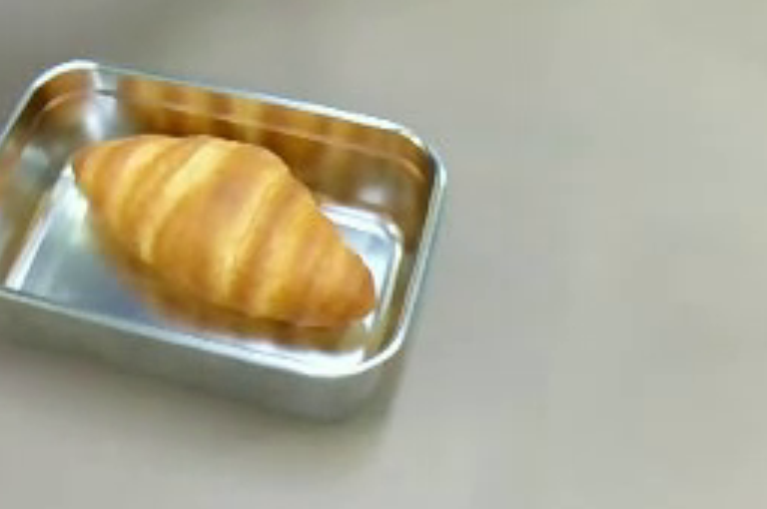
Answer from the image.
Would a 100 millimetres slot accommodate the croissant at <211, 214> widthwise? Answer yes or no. yes
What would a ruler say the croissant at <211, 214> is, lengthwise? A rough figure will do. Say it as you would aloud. one hundred thirty millimetres
